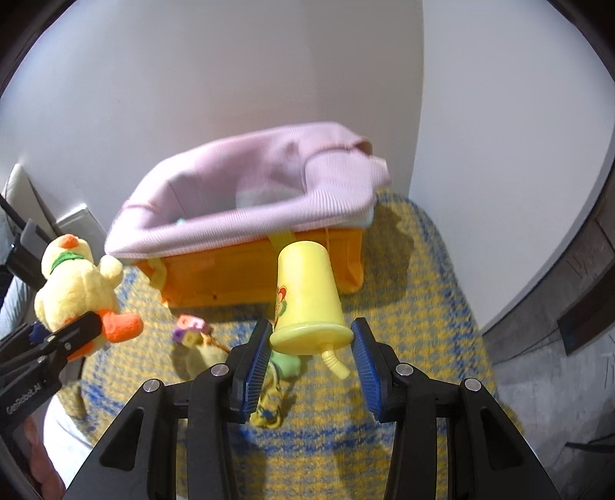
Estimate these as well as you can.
Question: Does the photo show an orange basket?
Answer: yes

Question: Tell me the distance between the spot at (343,444) and the yellow-and-blue woven tablecloth at (423,307). Use centimeters. A rough figure will do. Leave out the unit.
Answer: 18

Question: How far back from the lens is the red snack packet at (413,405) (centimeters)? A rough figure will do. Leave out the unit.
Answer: no red snack packet visible

Question: am i right that the spot at (475,200) is further from camera than the spot at (189,171)
Answer: no

Question: The spot at (418,321) is how far from the camera (centimeters)? A rough figure will do. Leave out the unit.
Answer: 25

Question: small coloured cube visible?
Answer: yes

